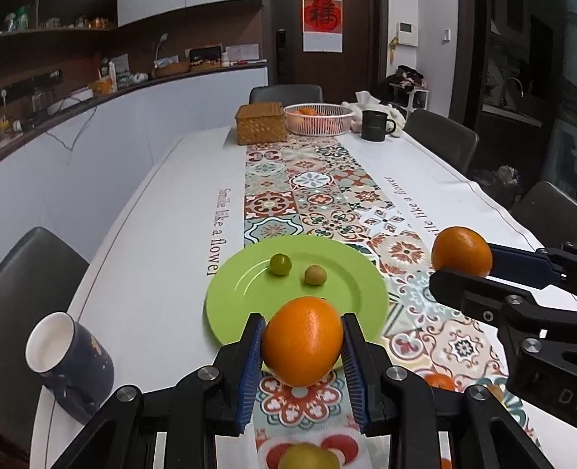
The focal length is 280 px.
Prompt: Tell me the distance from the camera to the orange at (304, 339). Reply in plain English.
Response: It's 9.4 centimetres away.

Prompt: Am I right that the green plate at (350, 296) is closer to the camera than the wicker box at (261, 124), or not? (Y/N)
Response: Y.

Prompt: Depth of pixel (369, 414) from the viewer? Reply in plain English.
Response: 6.4 centimetres.

